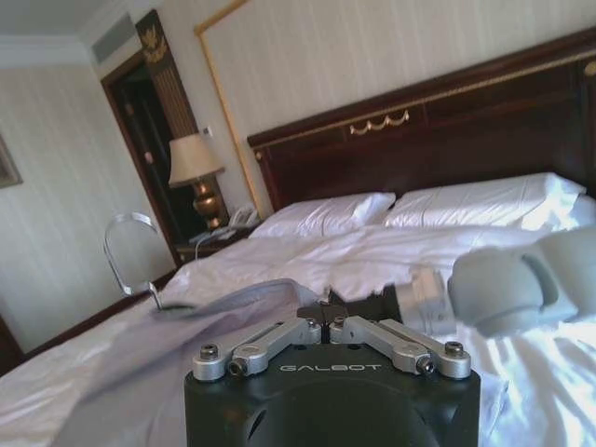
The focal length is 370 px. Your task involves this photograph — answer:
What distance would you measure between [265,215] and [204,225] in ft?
4.549

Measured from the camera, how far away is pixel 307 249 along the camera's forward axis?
158.2 cm

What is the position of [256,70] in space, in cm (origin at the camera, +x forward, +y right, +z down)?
(240.5, -28.4, -104.0)

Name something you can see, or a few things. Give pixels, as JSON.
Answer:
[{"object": "hook", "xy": [116, 274]}, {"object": "fabric", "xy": [187, 326]}]

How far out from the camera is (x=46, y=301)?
314.8 centimetres

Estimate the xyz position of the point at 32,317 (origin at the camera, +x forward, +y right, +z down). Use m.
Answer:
(3.068, -2.256, 0.748)

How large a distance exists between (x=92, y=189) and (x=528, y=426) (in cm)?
377.1

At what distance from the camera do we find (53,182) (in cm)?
322.7

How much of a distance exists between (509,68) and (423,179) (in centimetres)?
64.7

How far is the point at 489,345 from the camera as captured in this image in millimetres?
806

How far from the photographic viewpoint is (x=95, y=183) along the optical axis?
349.6 cm

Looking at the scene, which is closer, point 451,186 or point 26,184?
point 451,186

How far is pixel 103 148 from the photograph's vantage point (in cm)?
357.0

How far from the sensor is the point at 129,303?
12.046 feet

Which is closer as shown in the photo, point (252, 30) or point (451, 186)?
point (451, 186)

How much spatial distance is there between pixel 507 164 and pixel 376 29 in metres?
0.942

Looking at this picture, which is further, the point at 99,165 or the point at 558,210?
the point at 99,165

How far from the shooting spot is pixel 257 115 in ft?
8.371
